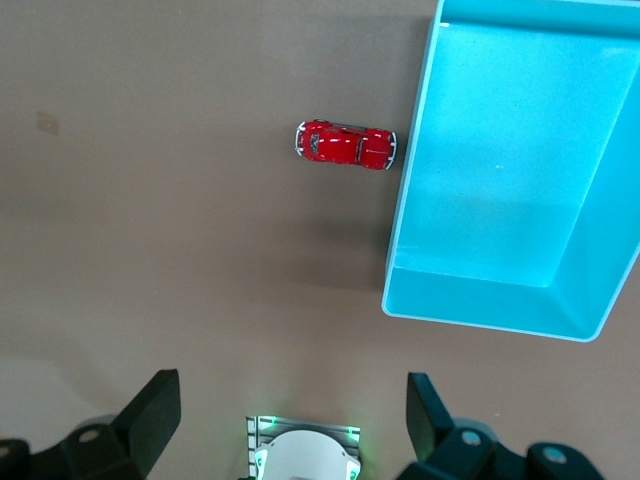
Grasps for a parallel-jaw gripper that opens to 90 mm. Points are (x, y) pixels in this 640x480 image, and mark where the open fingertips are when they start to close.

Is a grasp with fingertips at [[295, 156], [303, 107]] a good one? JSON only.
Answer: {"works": false, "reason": "slips"}

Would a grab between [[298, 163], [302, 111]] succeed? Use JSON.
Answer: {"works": false, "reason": "slips"}

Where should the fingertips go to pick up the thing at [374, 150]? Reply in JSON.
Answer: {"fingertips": [[342, 168], [348, 117]]}

